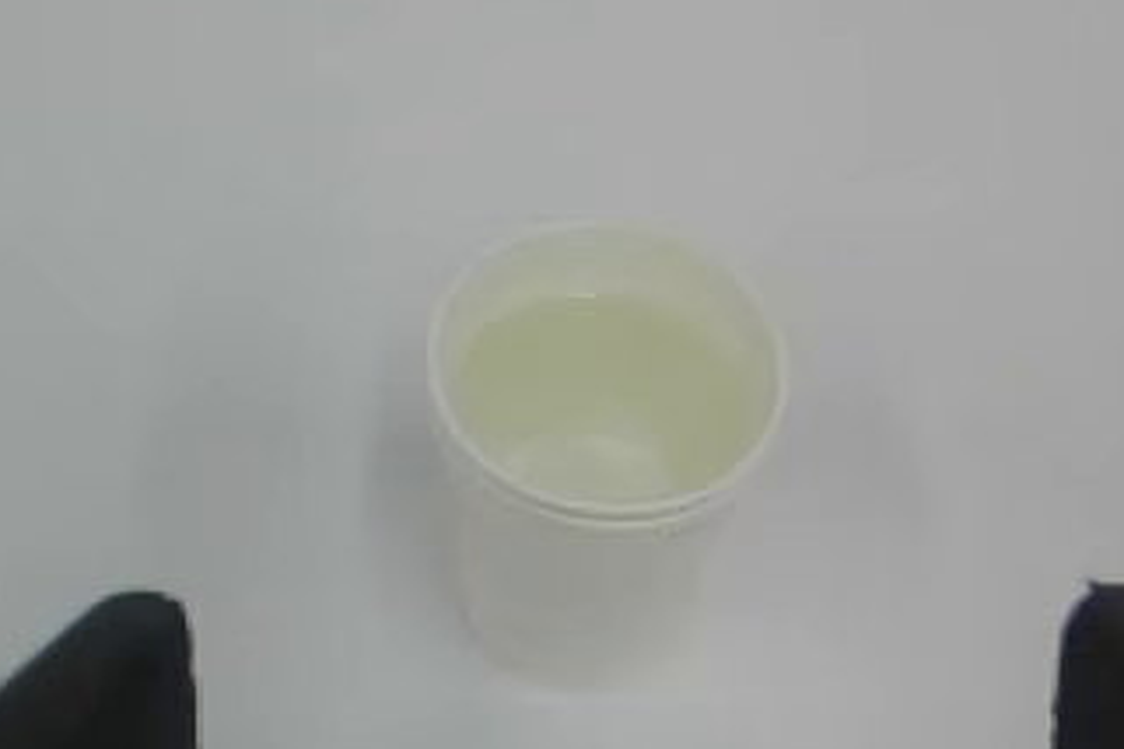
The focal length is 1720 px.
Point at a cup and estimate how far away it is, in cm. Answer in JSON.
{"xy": [607, 372], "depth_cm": 37.0}
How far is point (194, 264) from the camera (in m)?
0.453
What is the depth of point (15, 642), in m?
0.376
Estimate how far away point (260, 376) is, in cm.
42.9
